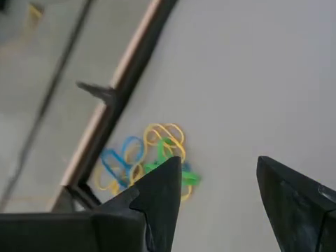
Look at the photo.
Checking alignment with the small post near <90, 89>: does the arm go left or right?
left
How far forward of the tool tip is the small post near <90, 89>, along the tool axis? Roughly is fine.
0.24 metres
